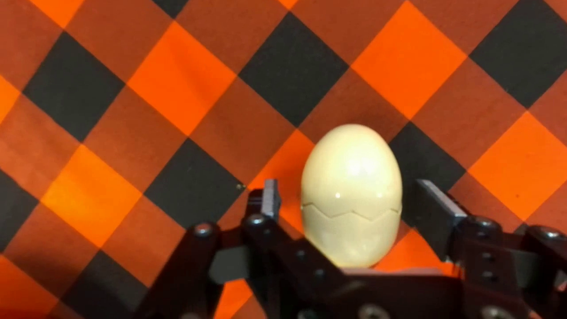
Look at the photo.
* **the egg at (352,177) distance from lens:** 12.6 centimeters
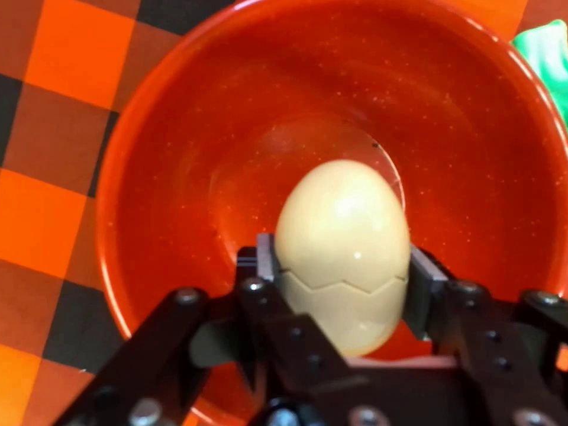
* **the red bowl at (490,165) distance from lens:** 16.9 centimeters
